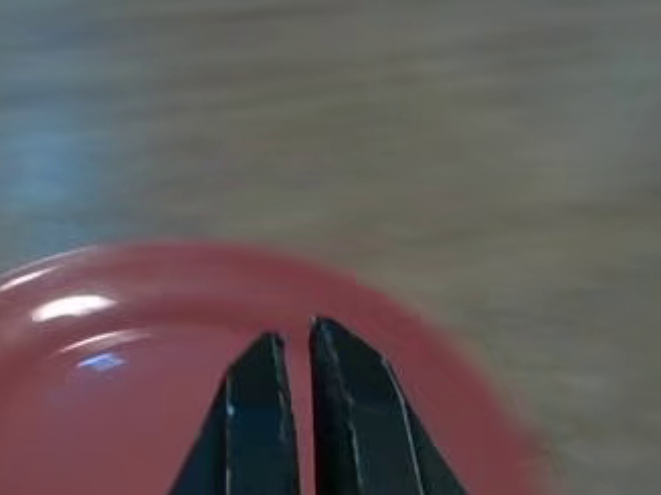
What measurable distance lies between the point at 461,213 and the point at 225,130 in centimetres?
13.3

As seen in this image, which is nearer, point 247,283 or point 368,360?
point 368,360

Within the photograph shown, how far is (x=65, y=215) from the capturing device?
0.362 meters

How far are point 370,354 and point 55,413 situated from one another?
0.650ft

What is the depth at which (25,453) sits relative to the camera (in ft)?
0.829

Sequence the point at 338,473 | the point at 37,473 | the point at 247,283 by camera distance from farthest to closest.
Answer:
1. the point at 247,283
2. the point at 37,473
3. the point at 338,473

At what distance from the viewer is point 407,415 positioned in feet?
0.281

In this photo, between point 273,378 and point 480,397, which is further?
point 480,397

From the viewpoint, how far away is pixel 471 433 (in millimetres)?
286

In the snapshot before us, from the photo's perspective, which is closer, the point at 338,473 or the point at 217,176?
the point at 338,473

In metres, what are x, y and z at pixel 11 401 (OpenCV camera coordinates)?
(-0.105, 0.051, 0.263)

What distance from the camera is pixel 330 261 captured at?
0.357m

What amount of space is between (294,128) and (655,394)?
22.6cm

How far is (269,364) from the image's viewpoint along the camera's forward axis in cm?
9.6

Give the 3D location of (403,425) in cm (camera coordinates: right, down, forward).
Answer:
(0.7, 1.8, 8.3)

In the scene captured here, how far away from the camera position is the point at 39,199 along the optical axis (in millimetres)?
371

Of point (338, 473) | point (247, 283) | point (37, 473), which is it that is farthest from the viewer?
point (247, 283)

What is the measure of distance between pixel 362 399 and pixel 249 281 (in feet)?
0.810

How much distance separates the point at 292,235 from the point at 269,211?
2.2 cm

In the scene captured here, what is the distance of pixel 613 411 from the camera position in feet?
1.011

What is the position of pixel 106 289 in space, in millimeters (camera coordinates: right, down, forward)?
(-86, 17, 311)

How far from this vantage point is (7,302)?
0.970 feet

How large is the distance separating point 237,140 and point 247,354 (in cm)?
34.6
